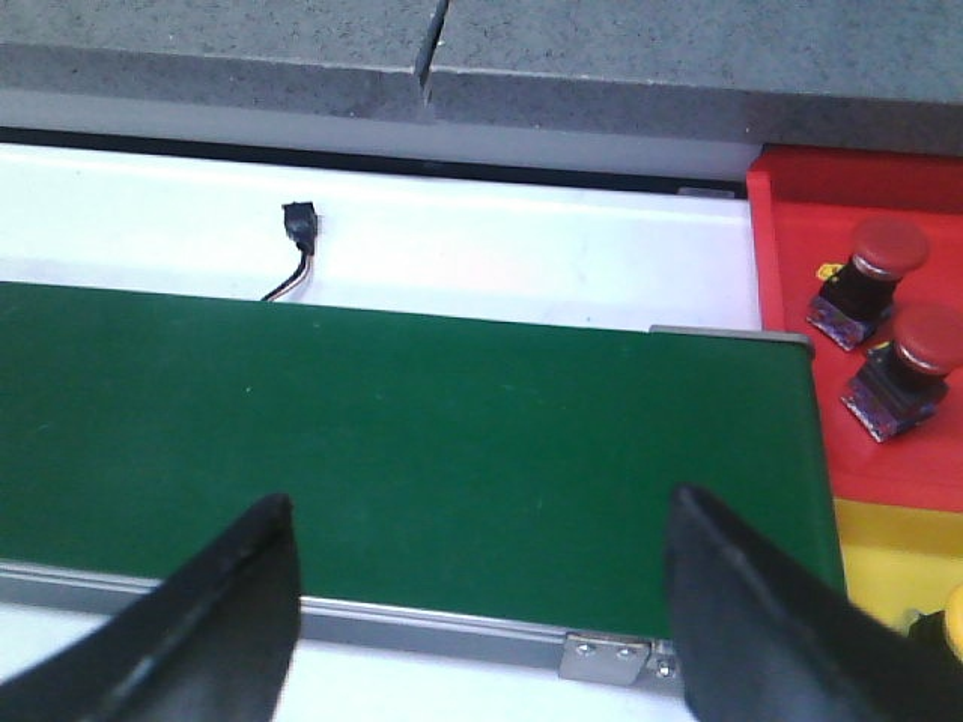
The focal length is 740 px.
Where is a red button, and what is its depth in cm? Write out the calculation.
Pixel: (927, 330)
Edges: (928, 304), (928, 372)
Size in the image = 372 − 304 = 68 px
Physical size ≈ 3.5 cm
Distance = focal length × physical size ÷ size in the image = 740 × 3.5 ÷ 68 = 38.1 cm
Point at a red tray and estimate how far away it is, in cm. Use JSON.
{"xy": [810, 194], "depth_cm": 50.6}
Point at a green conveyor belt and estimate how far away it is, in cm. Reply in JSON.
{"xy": [473, 467], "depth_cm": 33.2}
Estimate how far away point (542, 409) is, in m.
0.347
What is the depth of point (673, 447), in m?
0.334
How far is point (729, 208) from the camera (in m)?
0.515
